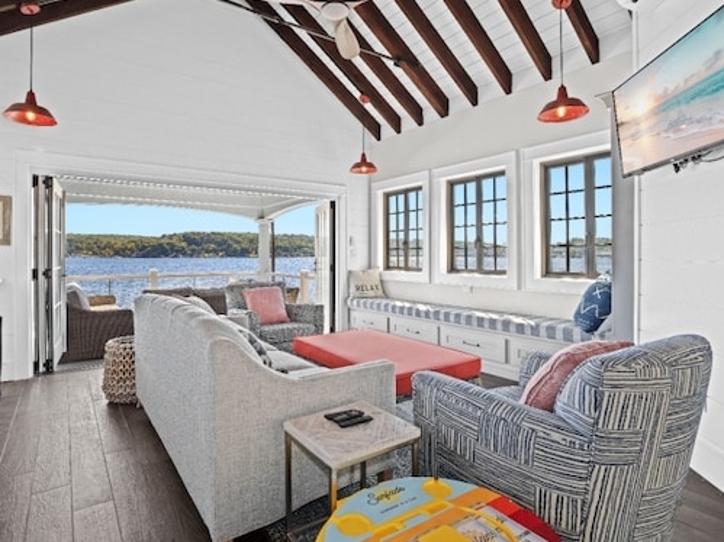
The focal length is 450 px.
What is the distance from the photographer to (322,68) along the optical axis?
6.12 metres

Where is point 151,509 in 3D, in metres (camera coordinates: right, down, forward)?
(-1.00, 1.13, 2.06)

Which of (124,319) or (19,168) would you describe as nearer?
(19,168)

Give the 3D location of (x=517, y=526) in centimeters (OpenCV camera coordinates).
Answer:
(42, 69, 127)

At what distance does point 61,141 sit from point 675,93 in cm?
513

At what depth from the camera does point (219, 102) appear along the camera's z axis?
17.7 feet

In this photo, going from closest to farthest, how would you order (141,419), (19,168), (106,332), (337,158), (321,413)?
1. (321,413)
2. (141,419)
3. (19,168)
4. (106,332)
5. (337,158)

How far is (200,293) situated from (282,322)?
4.29ft

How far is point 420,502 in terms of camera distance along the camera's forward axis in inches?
53.8

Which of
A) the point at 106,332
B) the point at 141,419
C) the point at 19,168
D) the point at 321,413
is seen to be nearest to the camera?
the point at 321,413

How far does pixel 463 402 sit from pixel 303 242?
47.9 ft

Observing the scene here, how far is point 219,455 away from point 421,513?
0.85 metres

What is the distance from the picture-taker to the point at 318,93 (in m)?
6.34

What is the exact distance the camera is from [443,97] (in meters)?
5.73

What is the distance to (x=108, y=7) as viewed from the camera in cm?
457

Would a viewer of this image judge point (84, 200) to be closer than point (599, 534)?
No

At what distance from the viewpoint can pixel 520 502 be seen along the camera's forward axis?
161 cm

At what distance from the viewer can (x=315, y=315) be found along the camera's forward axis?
18.1ft

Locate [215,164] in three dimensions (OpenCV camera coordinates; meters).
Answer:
(-1.82, -1.32, 5.35)

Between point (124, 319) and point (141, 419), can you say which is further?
point (124, 319)

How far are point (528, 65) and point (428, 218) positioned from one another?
81.7 inches

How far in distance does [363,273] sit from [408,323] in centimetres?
127

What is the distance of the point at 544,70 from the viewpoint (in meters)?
4.62
